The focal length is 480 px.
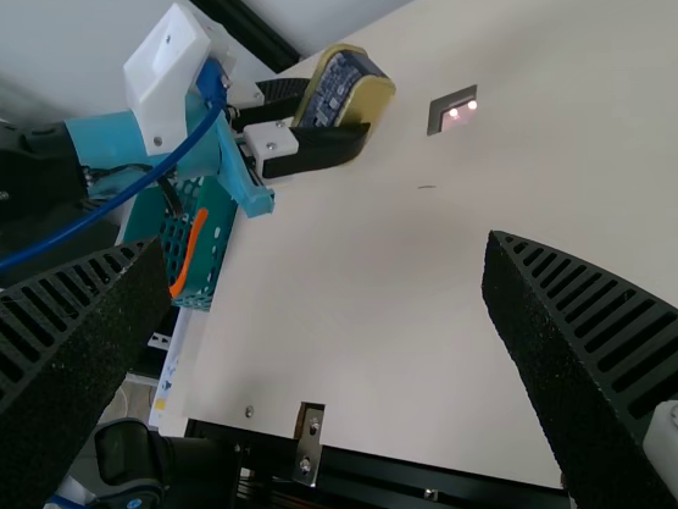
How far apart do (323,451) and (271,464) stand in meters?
0.085

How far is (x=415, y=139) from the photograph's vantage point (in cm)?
57.8

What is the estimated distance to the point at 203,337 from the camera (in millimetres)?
734

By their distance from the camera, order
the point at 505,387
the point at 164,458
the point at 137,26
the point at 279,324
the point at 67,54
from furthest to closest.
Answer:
the point at 67,54 → the point at 137,26 → the point at 279,324 → the point at 164,458 → the point at 505,387

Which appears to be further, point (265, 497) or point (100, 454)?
point (265, 497)

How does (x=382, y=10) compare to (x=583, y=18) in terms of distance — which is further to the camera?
(x=382, y=10)

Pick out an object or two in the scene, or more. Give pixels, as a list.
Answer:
- can (343, 94)

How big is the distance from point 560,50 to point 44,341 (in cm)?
53.3

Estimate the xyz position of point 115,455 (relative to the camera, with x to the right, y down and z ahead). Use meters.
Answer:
(-0.220, 0.198, 0.474)

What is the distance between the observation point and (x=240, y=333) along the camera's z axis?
2.209 feet

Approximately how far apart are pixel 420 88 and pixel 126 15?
606mm

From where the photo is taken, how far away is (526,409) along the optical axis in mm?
377

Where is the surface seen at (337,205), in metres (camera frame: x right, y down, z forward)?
(-0.002, -0.064, 0.631)

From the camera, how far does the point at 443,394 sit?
1.415ft

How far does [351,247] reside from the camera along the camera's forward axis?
58.3cm

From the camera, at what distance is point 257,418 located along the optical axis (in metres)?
0.586

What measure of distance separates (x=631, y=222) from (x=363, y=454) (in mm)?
320

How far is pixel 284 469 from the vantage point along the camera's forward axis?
53.2cm
